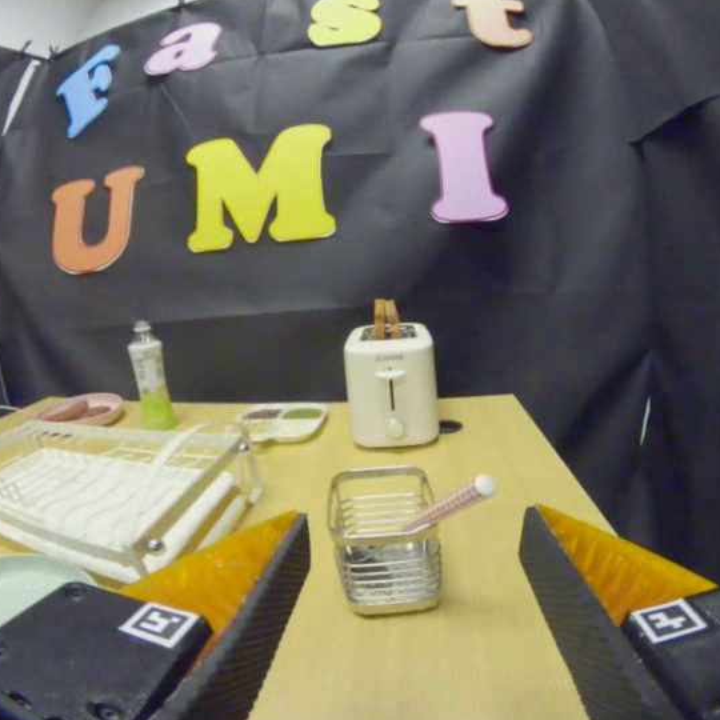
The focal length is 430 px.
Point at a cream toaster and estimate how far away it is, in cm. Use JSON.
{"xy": [391, 363], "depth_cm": 54.3}
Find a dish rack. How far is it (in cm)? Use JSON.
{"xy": [114, 500], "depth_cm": 35.1}
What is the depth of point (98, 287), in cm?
77.3
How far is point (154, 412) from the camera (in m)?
0.63
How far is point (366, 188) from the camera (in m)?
0.79
